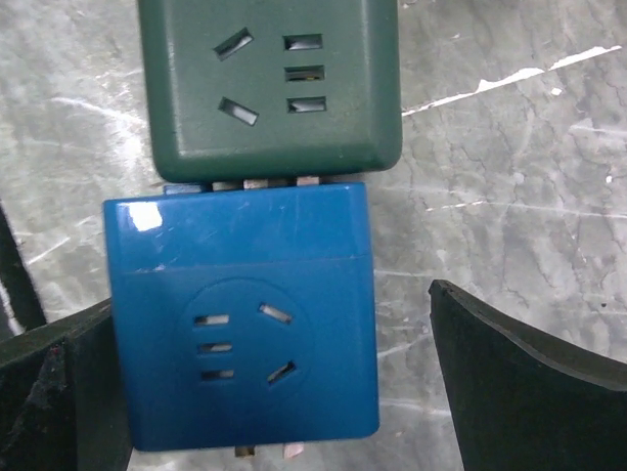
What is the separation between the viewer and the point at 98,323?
103mm

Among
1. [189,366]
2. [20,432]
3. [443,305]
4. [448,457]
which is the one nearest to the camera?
[20,432]

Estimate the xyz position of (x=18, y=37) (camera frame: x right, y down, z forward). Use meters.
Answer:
(-0.097, -0.065, 0.145)

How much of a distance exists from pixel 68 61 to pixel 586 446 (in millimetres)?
171

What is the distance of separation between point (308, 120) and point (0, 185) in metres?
0.121

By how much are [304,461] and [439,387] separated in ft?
0.189

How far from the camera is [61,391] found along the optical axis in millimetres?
88

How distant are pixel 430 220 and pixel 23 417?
12.6 cm

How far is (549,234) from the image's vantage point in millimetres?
157

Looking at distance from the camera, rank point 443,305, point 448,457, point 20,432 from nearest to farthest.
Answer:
point 20,432 → point 443,305 → point 448,457

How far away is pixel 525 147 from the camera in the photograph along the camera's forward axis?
153 mm

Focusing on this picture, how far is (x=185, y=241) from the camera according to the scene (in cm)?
9.4

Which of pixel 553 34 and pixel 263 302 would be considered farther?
pixel 553 34

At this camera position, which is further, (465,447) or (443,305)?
(443,305)

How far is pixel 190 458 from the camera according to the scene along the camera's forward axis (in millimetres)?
166

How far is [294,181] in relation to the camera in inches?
3.98

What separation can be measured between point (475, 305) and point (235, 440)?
0.224 ft

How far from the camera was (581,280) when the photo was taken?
0.159 meters

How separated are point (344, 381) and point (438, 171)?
0.280ft

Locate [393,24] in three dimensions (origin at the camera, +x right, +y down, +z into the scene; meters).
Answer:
(0.017, -0.045, 0.094)

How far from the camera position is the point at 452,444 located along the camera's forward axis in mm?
167

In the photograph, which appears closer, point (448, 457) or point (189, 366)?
point (189, 366)

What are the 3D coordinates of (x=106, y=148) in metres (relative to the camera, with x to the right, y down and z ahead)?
(-0.070, -0.029, 0.150)
